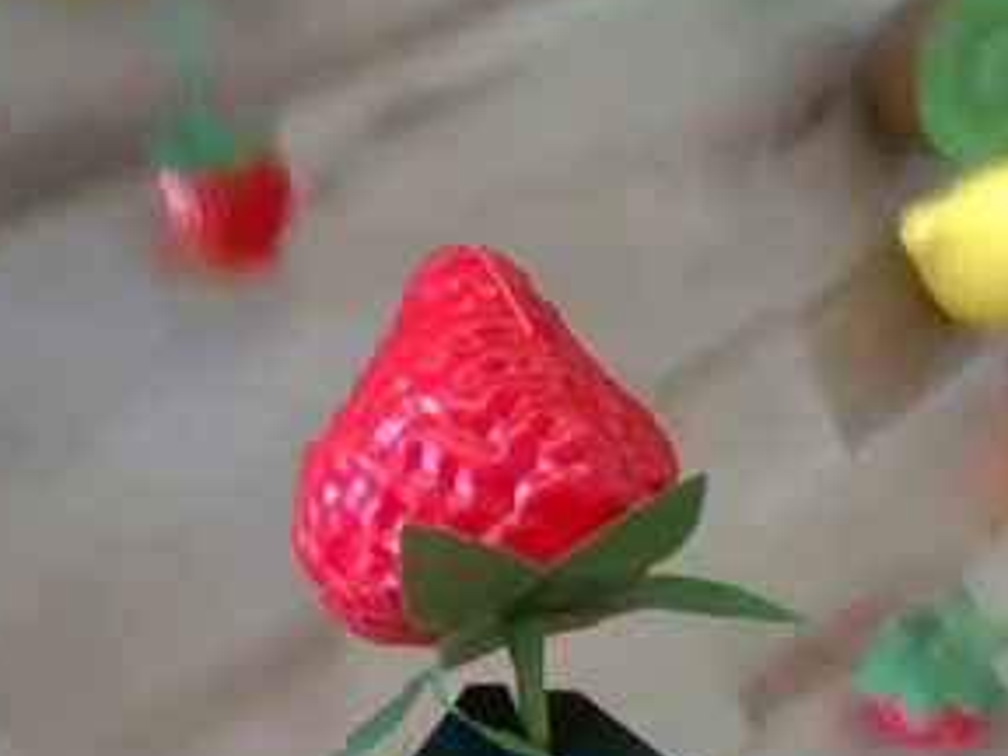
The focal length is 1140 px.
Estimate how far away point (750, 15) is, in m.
0.278
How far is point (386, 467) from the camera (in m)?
0.092
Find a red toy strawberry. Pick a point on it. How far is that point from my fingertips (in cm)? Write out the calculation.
Where the fingertips would meet: at (515, 746), depth ≈ 11.0 cm
Red toy strawberry: at (929, 680), depth ≈ 27.2 cm
Ahead = object depth − fingertip depth = 27.2 − 11.0 = 16.2 cm
Right of the fingertips ≈ 11.5 cm
Down from the fingertips ≈ 1.3 cm
Straight-line distance = √(ahead² + right² + down²) = √(16.2² + 11.5² + 1.3²) = 19.9 cm
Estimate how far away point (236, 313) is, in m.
0.220
